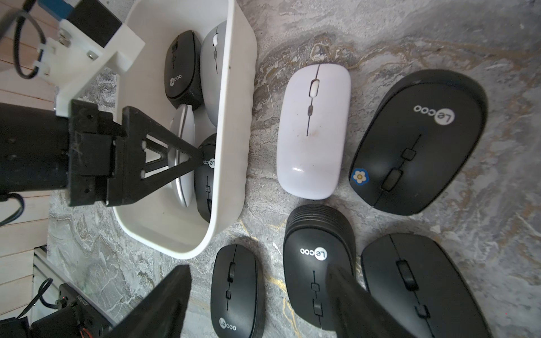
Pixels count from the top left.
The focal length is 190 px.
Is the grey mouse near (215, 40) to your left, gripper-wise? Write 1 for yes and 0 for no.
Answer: 1
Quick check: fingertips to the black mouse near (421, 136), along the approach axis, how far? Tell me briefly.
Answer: Around 55 mm forward.
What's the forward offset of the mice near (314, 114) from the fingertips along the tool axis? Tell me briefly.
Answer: Something like 96 mm.
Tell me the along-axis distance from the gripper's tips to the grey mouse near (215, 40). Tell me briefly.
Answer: Close to 181 mm.
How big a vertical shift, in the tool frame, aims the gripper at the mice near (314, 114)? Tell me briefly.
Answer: Looks like 54 mm up.
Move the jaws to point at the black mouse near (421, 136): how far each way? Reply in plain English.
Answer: 103 mm to the right and 50 mm up to line up with the black mouse near (421, 136).
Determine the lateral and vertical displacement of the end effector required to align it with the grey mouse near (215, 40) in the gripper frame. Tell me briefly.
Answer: Shift 51 mm to the left and 111 mm up.
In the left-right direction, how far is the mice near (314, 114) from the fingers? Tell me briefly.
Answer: 44 mm to the right, more or less.
